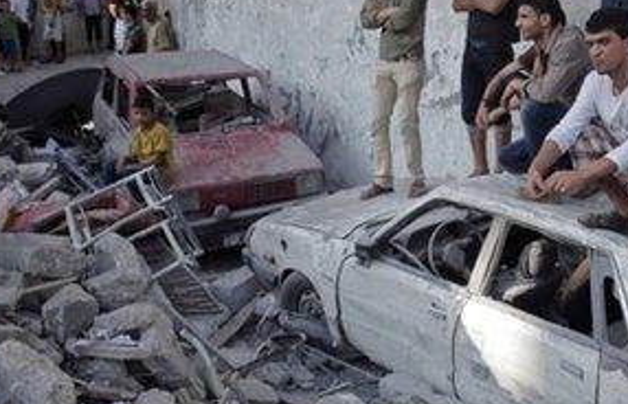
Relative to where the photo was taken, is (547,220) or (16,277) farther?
(16,277)

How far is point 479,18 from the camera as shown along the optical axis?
6.07 metres

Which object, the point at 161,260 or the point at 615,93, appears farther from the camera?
the point at 161,260

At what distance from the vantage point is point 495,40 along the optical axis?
6046mm

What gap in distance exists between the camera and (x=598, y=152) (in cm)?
413

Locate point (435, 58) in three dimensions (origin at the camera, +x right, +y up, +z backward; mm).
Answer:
(1151, 1346, -8072)

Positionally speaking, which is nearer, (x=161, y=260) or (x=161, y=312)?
(x=161, y=312)

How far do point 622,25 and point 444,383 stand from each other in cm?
201

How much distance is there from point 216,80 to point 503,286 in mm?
4714

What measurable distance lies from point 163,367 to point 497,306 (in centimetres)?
190

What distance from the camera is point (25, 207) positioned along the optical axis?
7290 millimetres

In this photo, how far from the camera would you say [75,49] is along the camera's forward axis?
802 inches

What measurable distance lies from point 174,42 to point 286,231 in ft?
28.4

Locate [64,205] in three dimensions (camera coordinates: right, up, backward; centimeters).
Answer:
(-190, -3, -692)

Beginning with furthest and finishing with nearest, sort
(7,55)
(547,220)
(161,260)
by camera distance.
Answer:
(7,55), (161,260), (547,220)

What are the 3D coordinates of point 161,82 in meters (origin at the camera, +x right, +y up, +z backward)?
(-1.35, 1.07, -8.06)

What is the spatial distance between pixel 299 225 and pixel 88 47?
15.9m

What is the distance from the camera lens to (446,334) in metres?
4.34

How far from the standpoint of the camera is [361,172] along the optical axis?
9514mm

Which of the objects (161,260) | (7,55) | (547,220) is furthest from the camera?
(7,55)

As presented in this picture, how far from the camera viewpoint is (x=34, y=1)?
1891 cm

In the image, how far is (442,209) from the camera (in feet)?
15.5

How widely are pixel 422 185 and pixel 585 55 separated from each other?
1.68 metres
